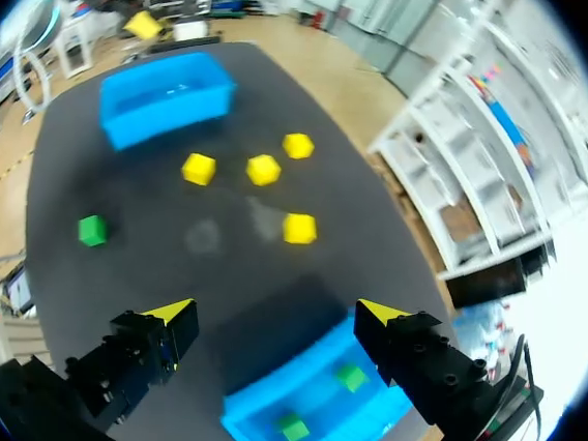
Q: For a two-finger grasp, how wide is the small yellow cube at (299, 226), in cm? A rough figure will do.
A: 4cm
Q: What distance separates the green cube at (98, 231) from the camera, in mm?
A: 213mm
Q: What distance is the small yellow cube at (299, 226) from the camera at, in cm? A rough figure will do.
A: 29cm
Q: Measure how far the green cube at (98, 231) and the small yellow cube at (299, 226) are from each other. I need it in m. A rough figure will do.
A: 0.28m
